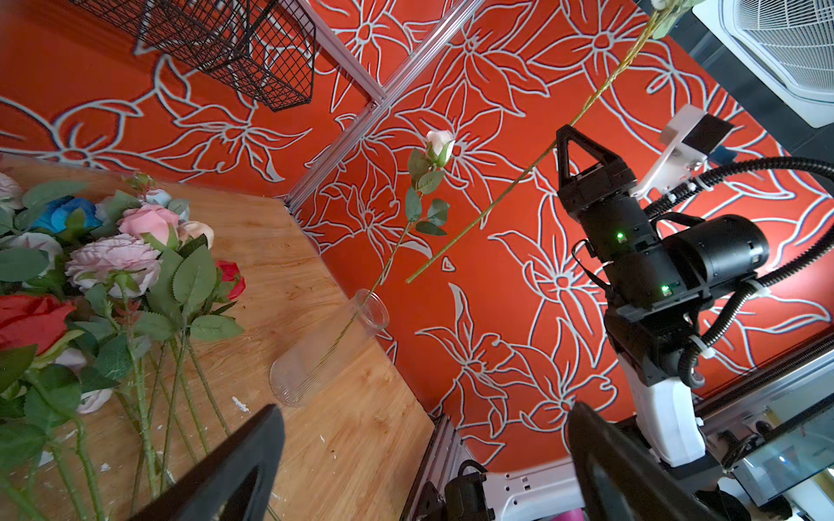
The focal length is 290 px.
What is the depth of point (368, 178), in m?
0.841
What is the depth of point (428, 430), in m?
0.700
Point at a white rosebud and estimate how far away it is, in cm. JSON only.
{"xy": [438, 138], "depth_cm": 47.4}
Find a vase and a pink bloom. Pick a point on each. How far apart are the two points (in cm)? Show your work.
Vase: at (302, 371), depth ~ 45.1 cm
Pink bloom: at (117, 254), depth ~ 31.7 cm
Offset in the image plane ~ 22.5 cm
Depth offset = 45.1 - 31.7 = 13.4 cm
Total distance = sqrt(offset in the image plane**2 + depth offset**2) = sqrt(22.5**2 + 13.4**2) = 26.2 cm
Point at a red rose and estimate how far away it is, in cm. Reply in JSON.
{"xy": [227, 266], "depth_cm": 47.1}
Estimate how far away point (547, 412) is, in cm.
72.8
